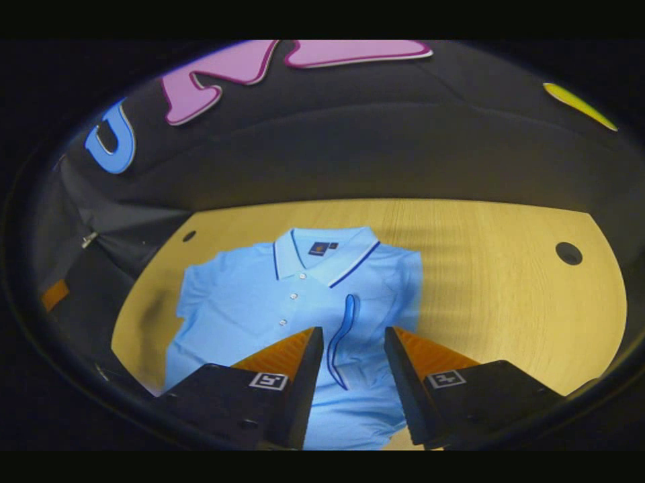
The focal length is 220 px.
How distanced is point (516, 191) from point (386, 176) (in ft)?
0.87

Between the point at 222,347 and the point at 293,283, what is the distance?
0.571 feet

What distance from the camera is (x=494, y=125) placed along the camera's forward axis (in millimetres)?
187

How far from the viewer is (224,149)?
358 mm

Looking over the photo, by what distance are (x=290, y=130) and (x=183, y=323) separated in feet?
1.46

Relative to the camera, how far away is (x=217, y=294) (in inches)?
14.04

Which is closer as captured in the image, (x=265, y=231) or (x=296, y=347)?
(x=296, y=347)

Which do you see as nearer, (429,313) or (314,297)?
(429,313)

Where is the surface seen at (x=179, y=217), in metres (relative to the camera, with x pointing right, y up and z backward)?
(-0.479, 0.093, -0.592)

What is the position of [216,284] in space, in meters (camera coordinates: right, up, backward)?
(-0.211, -0.091, -0.376)

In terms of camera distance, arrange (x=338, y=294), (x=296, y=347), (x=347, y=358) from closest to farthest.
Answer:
1. (x=296, y=347)
2. (x=347, y=358)
3. (x=338, y=294)

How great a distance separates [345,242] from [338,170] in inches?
5.97

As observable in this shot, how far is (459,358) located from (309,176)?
40.1cm

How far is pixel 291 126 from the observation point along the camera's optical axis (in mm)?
293

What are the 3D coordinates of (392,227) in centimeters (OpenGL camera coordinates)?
(11.9, 2.7, -35.4)

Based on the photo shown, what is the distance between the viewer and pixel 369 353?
210 mm

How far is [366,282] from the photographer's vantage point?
0.28 metres

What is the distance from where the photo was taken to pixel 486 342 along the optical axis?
0.558 feet

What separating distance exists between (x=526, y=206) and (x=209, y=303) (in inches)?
26.09

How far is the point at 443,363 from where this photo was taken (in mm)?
76

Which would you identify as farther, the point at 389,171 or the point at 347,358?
the point at 389,171

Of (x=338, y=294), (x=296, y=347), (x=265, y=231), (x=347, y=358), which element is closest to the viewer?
(x=296, y=347)

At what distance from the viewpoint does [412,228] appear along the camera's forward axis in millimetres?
337
